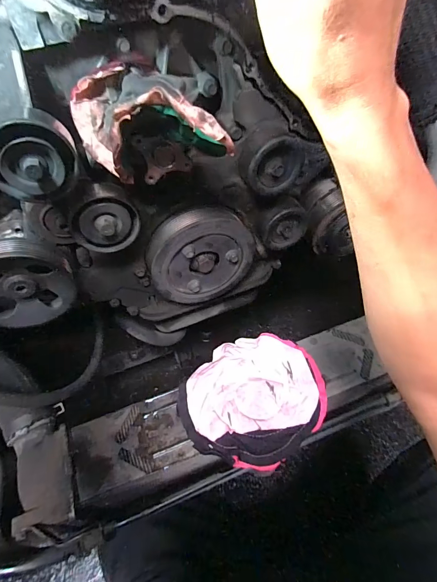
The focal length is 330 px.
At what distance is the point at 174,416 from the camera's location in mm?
431

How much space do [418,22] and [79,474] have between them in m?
0.65

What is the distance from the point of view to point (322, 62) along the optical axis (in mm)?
169

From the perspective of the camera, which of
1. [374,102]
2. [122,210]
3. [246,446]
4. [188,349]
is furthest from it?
[188,349]

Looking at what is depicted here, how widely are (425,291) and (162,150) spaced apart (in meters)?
0.26

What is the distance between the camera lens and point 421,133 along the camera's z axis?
0.42m

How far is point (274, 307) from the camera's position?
1.07 metres

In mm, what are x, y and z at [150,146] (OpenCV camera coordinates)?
(-65, -138, 316)

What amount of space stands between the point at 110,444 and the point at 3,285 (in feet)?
0.76

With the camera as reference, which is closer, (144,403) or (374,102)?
(374,102)

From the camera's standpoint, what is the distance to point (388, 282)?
23.4 cm

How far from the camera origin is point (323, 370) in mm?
465

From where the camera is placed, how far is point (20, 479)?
1.385ft

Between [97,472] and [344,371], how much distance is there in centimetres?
34.3

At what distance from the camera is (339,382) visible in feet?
1.48

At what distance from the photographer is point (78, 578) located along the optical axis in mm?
721

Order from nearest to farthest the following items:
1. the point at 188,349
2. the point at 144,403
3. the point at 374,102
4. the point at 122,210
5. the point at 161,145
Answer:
the point at 374,102, the point at 161,145, the point at 122,210, the point at 144,403, the point at 188,349

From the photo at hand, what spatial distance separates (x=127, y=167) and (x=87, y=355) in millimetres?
367

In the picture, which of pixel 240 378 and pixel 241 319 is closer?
pixel 240 378

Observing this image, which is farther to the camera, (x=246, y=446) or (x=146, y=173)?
(x=246, y=446)

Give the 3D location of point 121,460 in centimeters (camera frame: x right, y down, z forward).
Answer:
(-11.9, 20.9, 40.5)

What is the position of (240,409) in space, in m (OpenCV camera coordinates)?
(0.028, 0.152, 0.422)

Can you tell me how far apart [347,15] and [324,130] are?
0.175 ft
